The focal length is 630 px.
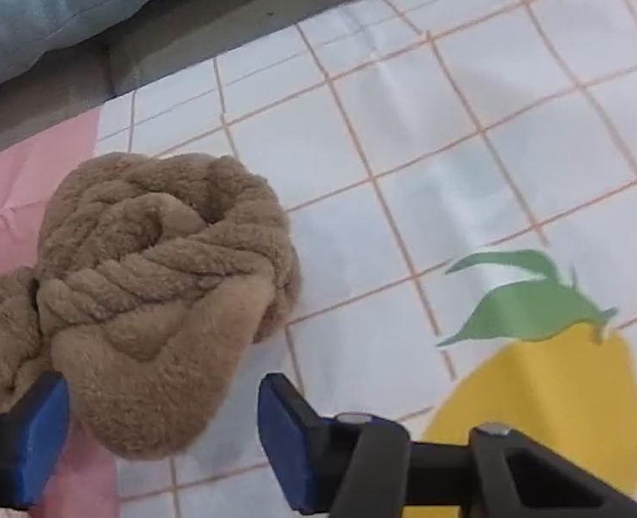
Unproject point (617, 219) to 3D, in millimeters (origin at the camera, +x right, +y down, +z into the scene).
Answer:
(108, -13, 212)

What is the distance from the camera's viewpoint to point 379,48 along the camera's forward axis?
280 millimetres

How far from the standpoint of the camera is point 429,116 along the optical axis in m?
0.256

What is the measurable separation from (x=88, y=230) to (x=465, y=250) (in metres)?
0.129

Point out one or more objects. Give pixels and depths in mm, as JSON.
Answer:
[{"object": "lemon-print checked cloth", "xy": [559, 139], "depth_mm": 236}]

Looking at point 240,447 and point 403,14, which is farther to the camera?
point 403,14

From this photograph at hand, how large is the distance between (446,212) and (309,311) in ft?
0.202

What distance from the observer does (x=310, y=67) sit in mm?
286

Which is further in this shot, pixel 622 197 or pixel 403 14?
pixel 403 14

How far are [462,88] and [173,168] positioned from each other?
0.127 m

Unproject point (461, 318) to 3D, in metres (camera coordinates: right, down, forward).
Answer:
(0.048, 0.019, 0.210)

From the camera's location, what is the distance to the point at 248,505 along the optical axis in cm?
19.2

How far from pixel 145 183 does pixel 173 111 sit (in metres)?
0.106

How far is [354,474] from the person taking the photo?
8.3 centimetres

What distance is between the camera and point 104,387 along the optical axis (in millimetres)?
168

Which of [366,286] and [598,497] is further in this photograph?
[366,286]

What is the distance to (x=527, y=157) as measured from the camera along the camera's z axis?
0.236 metres

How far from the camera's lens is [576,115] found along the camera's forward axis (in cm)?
23.9
